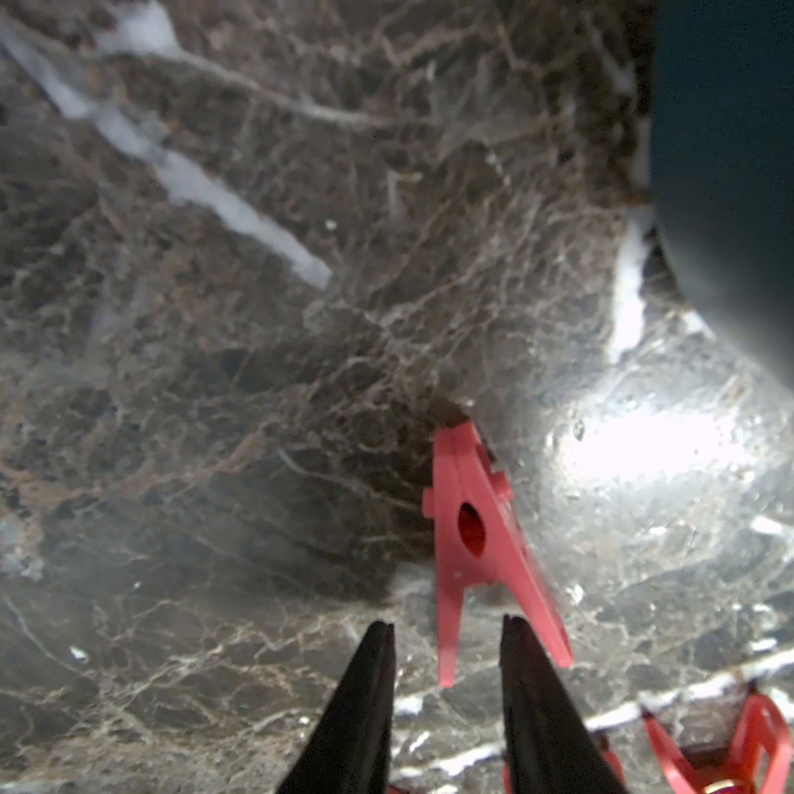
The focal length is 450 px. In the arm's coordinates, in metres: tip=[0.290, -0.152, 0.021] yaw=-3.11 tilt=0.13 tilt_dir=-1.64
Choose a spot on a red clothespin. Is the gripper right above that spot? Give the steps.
Red clothespin: at (763, 737)
Going straight down, the gripper lands at: (442, 637)
Offset right in the image ≈ 0.079 m
Offset up in the image ≈ -0.035 m
Image right, in the arm's axes = (cos(yaw), sin(yaw)) = (cos(-3.11), sin(-3.11)) = (-1.000, -0.032)
Image up, in the arm's axes = (-sin(yaw), cos(yaw)) = (0.032, -1.000)
Move = offset right * image right + offset up * image up = 0.079 * (-1.000, -0.032) + (-0.035) * (0.032, -1.000) = (-0.080, 0.032) m
New position = tip + move = (0.290, -0.152) + (-0.080, 0.032) = (0.210, -0.120) m
Distance to move = sqrt((-0.080)^2 + 0.032^2) = 0.086 m
Lined up (within 0.02 m)? 0.086 >= 0.02, so no
